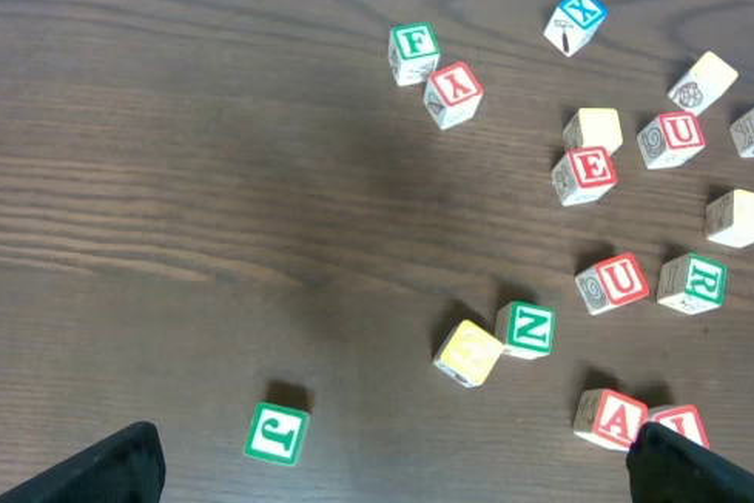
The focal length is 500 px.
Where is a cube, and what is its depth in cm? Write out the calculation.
Location: (708, 79)
Edges: (689, 71), (717, 98)
Size in the image = √((717 − 689)² + (98 − 71)²) = 39 px
Actual size ≈ 3.0 cm
Depth = focal length × actual size ÷ size in the image = 500 × 3.0 ÷ 39 = 38.5 cm
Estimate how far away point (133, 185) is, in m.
0.35
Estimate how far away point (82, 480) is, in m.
0.07
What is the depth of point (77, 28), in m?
0.38
